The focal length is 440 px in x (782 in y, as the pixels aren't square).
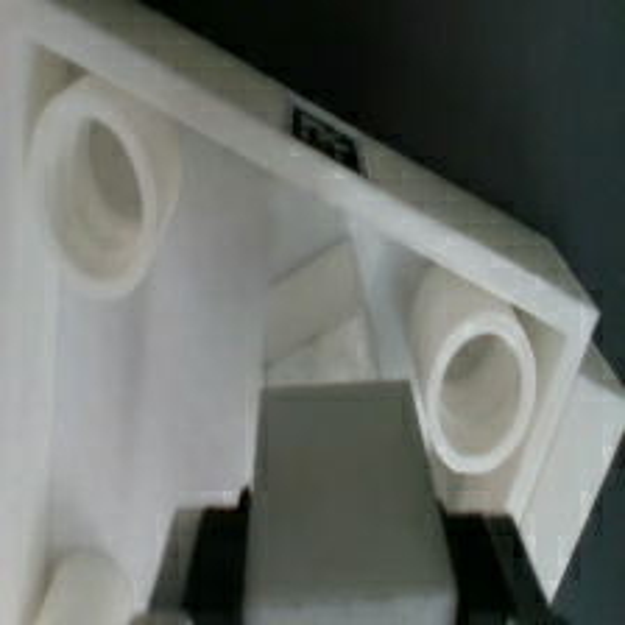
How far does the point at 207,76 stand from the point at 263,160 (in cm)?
2.0

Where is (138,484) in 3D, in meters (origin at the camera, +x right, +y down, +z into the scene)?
(-0.070, 0.039, 0.173)

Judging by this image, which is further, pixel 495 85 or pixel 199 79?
pixel 495 85

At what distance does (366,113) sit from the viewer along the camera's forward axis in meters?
0.141

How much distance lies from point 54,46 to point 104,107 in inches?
0.54

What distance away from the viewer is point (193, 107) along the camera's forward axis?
113 mm

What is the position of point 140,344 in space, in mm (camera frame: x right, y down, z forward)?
(-63, 7, 157)

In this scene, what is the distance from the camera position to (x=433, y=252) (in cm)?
12.4

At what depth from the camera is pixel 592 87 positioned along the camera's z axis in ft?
0.463

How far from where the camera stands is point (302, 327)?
0.431 ft

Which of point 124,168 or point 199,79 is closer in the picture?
point 199,79

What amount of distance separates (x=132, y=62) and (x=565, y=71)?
0.128 meters

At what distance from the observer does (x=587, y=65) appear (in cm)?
13.9

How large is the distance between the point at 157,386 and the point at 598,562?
0.615 feet

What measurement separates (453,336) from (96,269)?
10.7cm

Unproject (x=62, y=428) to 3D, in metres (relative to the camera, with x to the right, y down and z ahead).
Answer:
(-0.095, 0.025, 0.165)

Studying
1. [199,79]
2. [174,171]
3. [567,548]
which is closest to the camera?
[199,79]

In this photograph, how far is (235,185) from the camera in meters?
0.143

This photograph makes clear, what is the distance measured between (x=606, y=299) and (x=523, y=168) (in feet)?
0.150

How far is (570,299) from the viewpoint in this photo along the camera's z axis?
0.128 metres

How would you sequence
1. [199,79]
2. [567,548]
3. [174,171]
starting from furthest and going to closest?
[567,548] > [174,171] > [199,79]

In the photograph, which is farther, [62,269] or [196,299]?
[196,299]

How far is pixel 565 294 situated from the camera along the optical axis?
5.04 inches
